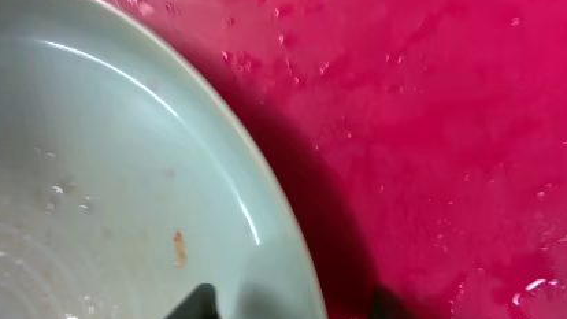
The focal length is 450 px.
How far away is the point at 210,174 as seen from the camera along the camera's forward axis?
0.10 m

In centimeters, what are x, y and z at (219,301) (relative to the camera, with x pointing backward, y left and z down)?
(-10.6, 1.5, 3.3)

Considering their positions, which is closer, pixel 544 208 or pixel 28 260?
pixel 544 208

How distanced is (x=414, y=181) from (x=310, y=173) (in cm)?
2.4

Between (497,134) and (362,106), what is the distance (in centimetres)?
3.0

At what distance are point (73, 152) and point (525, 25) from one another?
109 mm

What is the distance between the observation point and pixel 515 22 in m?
0.09

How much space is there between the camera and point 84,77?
0.11 m

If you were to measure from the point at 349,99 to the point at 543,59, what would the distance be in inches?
1.65

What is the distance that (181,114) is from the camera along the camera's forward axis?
10.4 centimetres

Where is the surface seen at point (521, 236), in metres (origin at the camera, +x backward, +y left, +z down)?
(-0.096, -0.052, 0.017)

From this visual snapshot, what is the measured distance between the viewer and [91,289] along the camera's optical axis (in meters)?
0.11

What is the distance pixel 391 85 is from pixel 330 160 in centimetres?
2.2

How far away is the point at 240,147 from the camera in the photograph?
0.10 m

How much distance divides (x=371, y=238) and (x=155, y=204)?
0.05 m

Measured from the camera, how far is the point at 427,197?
0.10 metres

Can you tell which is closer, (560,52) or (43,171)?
(560,52)

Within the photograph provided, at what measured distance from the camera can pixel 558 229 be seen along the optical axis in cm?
9.4

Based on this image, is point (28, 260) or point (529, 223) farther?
point (28, 260)

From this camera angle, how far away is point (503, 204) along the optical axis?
9.6 cm

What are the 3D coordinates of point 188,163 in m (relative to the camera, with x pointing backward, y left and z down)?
(-0.105, 0.022, 0.001)
